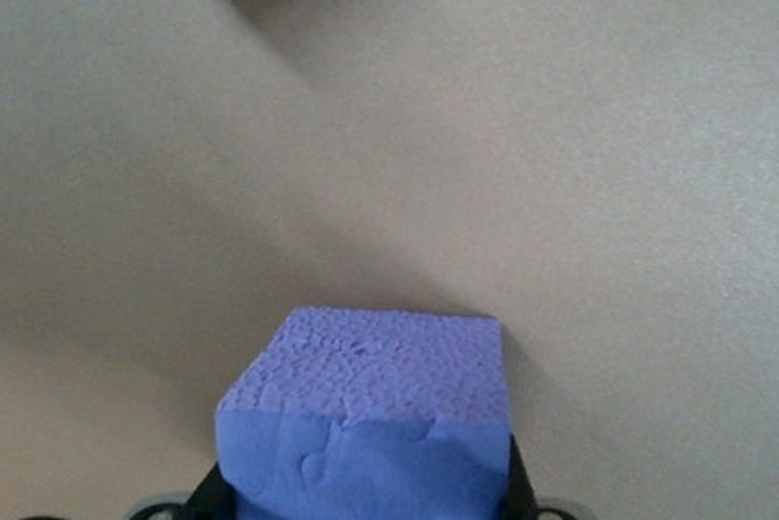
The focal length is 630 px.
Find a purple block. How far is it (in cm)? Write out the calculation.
Pixel: (365, 428)
Edges: (222, 467), (506, 467)
Size in the image = 506 - 222 = 284 px
True size ≈ 5.7 cm
Depth = focal length × true size / size in the image = 630 × 5.7 / 284 = 12.6 cm
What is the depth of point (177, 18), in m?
0.164
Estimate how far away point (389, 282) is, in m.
0.173
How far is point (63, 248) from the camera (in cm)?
18.2
